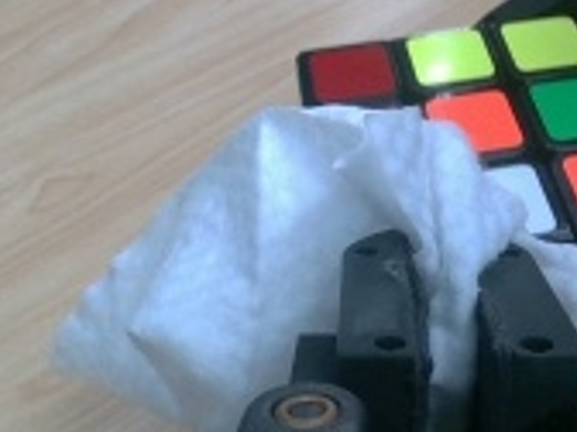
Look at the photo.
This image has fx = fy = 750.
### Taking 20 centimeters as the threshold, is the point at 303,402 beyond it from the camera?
No.

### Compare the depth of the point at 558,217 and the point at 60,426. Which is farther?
The point at 60,426.

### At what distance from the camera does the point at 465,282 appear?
Around 8.3 centimeters.

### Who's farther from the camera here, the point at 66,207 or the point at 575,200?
The point at 66,207.

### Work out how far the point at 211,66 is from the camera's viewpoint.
Around 26.8 centimeters.

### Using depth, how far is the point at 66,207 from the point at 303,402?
Around 17.4 centimeters.

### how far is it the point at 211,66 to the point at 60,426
Around 13.8 centimeters.

